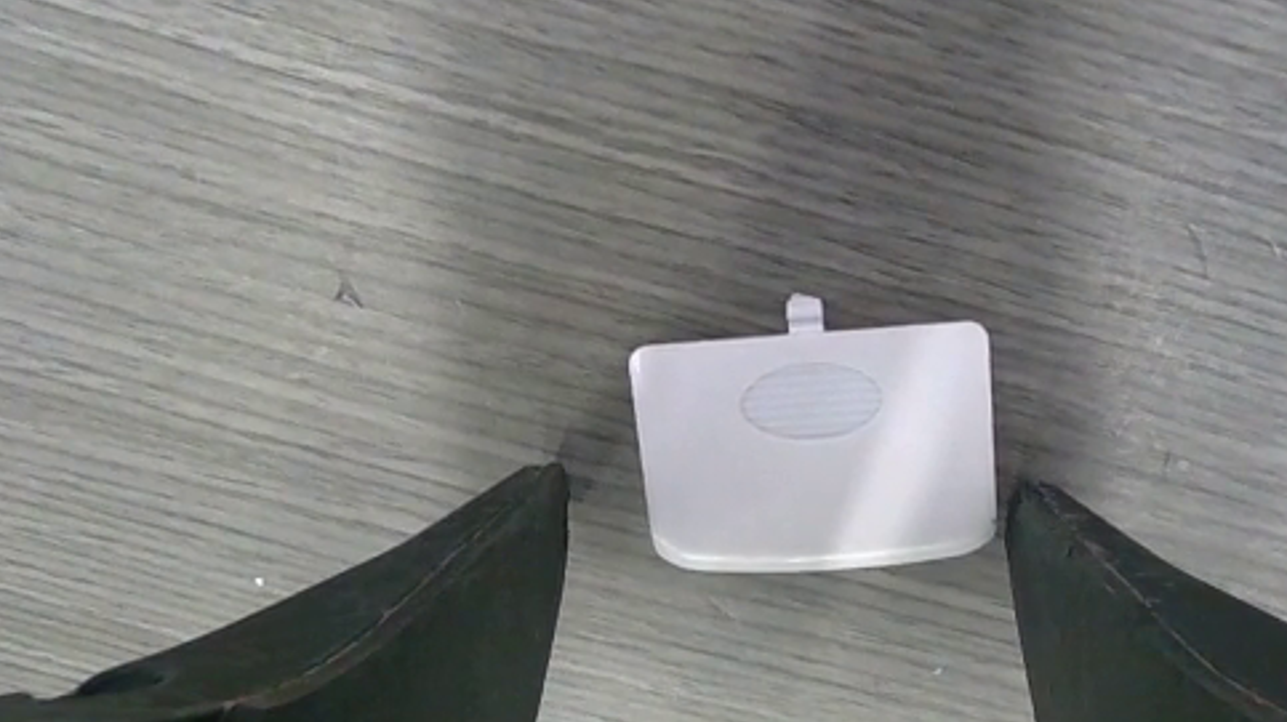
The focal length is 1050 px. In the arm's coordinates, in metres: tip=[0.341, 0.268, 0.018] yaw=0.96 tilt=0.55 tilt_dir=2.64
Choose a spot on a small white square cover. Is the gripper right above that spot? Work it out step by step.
Small white square cover: at (814, 448)
Where the gripper would land: (784, 500)
Error right in the image ≈ 0.004 m
Error up in the image ≈ 0.010 m
Image right, in the arm's axes = (cos(yaw), sin(yaw)) = (cos(0.96), sin(0.96)) = (0.574, 0.819)
Image up, in the arm's axes = (-sin(yaw), cos(yaw)) = (-0.819, 0.574)
Move = error right × image right + error up × image up = 0.004 × (0.574, 0.819) + 0.010 × (-0.819, 0.574) = (-0.006, 0.009) m
Target = tip + move = (0.341, 0.268) + (-0.006, 0.009) = (0.335, 0.277) m
Length of the move = √((-0.006)² + 0.009²) = 0.011 m
Lined up (within 0.02 m)? 0.011 < 0.02, so yes
